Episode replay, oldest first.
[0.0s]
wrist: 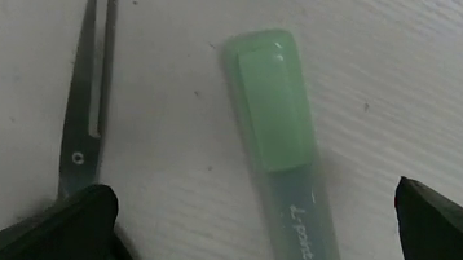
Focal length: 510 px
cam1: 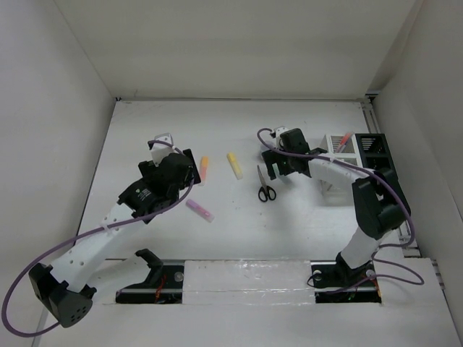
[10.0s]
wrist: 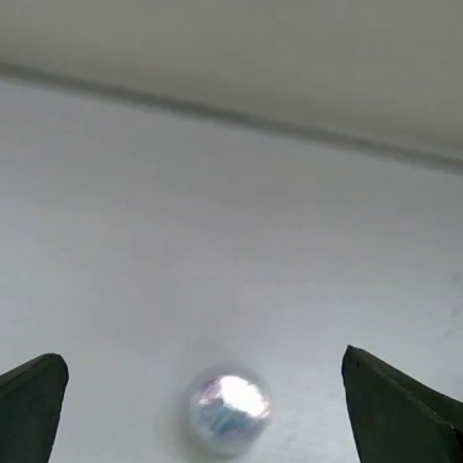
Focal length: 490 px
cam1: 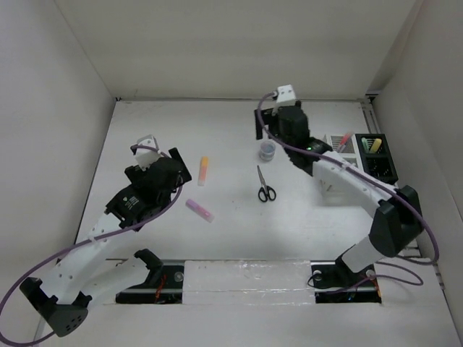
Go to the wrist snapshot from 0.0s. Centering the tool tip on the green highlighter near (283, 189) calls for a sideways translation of 0.9 cm to the right.
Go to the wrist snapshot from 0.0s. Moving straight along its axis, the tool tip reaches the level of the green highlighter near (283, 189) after 1.5 cm.
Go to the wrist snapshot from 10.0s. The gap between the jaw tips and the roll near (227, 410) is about 19.4 cm.
